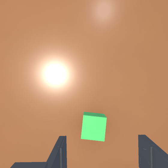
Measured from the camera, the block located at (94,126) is 18.9 centimetres away.
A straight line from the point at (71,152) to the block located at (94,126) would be 6.1 centimetres long.
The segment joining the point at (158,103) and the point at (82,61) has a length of 12.5 centimetres.
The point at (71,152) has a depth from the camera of 21.8 centimetres.
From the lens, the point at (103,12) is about 22.4 centimetres away.
